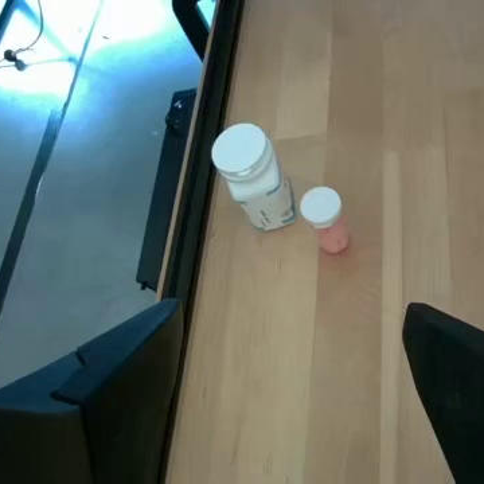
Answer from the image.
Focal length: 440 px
The small pink bottle at pixel [321, 200] stays put; if you carried the white bottle at pixel [244, 153] there, would you move it right or left across the image?
=> right
Is the white bottle at pixel [244, 153] wider than 20 mm across?
=> yes
